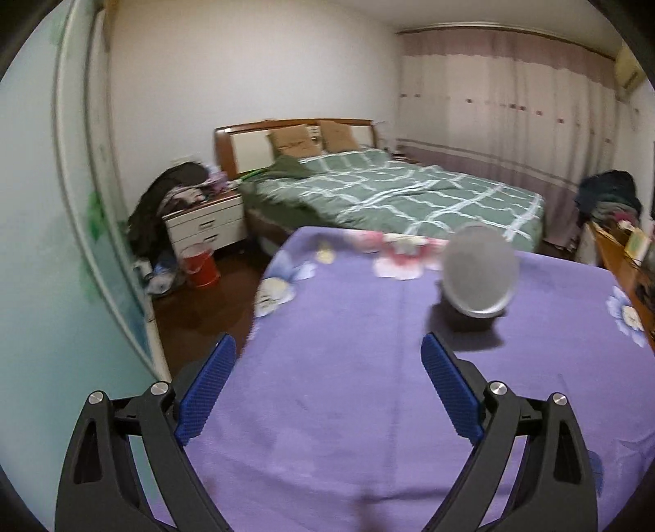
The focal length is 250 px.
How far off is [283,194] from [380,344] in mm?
1293

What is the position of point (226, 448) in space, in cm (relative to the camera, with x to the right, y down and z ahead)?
(-6.8, 12.5, 13.4)

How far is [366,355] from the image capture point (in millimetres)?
207

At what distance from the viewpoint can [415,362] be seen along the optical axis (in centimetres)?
19.6

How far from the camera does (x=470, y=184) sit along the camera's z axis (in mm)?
1547

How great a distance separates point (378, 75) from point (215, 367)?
3486 mm

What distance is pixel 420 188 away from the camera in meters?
1.363

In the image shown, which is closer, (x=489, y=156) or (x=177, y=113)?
(x=177, y=113)

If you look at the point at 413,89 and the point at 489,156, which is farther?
the point at 413,89

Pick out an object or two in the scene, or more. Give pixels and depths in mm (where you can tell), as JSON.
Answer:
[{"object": "purple flowered tablecloth", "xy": [348, 368], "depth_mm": 197}, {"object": "green checked bed", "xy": [393, 196], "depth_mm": 1193}, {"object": "white nightstand", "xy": [205, 225], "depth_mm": 1593}, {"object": "clear plastic cup", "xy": [480, 273]}, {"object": "red bucket", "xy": [201, 266], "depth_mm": 1469}]

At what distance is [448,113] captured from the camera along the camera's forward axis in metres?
2.394

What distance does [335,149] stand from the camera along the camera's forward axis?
2230 millimetres

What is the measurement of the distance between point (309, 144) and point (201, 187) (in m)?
1.045

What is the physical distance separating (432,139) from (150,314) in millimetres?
3461

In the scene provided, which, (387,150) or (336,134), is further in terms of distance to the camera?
(387,150)

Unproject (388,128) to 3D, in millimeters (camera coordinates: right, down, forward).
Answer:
(846, -1885, 2904)

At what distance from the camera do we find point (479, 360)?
18.7 centimetres

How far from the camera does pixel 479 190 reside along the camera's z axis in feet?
4.656
